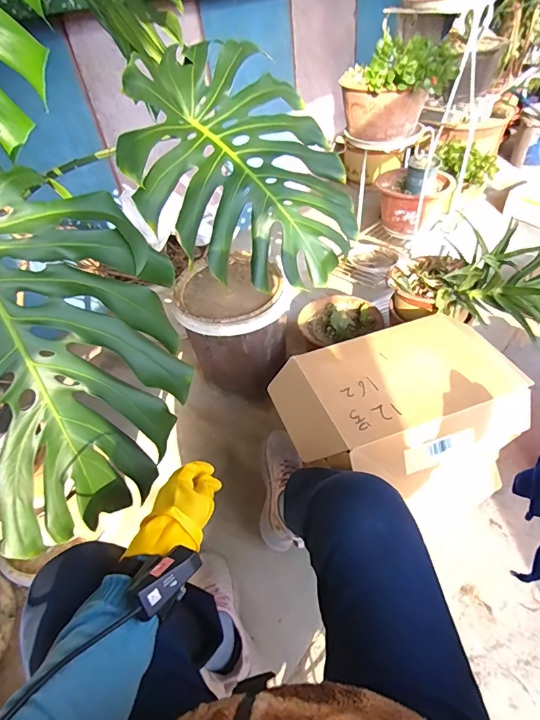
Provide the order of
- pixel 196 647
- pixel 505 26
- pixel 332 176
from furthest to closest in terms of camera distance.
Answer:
pixel 505 26 > pixel 332 176 > pixel 196 647

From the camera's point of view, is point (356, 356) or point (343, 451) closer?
point (343, 451)

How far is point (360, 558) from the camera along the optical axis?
44.8 centimetres

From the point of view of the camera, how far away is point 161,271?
65.2 centimetres

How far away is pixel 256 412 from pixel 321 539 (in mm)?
639

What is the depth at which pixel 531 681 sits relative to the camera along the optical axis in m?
0.69

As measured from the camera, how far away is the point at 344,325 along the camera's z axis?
1109mm

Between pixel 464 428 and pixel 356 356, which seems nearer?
pixel 464 428

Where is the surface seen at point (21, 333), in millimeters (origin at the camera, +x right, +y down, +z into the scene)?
(-327, -35, 539)

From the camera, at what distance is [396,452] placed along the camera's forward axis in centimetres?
68.3

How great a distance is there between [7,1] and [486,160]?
5.137ft

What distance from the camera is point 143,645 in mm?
386

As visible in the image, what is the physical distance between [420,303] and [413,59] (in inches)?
23.46

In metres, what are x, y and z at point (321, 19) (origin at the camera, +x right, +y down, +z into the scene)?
(0.212, -1.415, 1.704)

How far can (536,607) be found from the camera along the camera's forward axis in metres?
0.77

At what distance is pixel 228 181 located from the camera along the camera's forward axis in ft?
2.28

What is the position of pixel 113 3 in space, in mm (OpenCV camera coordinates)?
(-293, -667, 767)

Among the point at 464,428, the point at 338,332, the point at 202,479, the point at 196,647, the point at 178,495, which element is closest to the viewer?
the point at 178,495

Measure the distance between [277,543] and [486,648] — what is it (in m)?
0.42

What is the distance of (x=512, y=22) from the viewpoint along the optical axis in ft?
6.44

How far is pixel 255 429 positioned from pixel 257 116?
70.8 cm

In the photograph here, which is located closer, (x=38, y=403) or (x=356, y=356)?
(x=38, y=403)

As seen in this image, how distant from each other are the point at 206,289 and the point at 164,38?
51.7 cm
